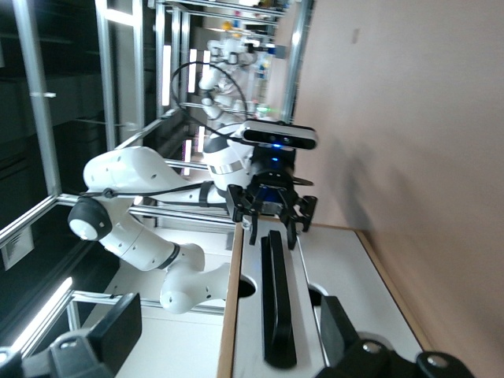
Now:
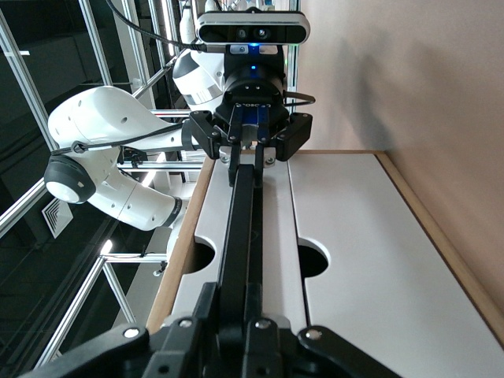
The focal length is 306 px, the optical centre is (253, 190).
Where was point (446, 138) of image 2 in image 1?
[405, 230]
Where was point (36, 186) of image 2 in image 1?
[26, 214]
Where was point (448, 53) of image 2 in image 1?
[408, 179]
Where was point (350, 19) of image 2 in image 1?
[344, 128]
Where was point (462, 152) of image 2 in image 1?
[414, 240]
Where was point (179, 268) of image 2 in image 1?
[235, 293]
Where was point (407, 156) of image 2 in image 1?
[380, 236]
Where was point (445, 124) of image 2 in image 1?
[405, 221]
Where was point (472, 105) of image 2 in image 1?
[419, 213]
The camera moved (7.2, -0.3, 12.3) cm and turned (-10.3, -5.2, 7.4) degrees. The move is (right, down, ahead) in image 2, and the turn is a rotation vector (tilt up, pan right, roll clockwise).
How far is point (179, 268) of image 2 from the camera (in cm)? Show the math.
In image 1: (235, 293)
Lens distortion: small
With the camera's turn undone = (235, 293) rotated by (10.3, 5.2, -7.4) degrees = (272, 234)
Disparity in x = 272 − 179 = 93 px
Pixels from centre = 272 − 253 = 19 px
Depth = (focal length × move right − pixels from centre × move ahead) ÷ disparity = (306 × 7.2 − 19 × 12.3) ÷ 93 = (2203.2 − 233.7) ÷ 93 = 1969.5 ÷ 93 = 21.2 cm
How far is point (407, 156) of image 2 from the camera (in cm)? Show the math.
In image 1: (380, 236)
Lens distortion: small
With the camera's turn undone = (380, 236) rotated by (10.3, 5.2, -7.4) degrees = (415, 162)
Disparity in x = 415 − 407 = 8 px, too small to triangulate
Depth ≈ 29.0 cm
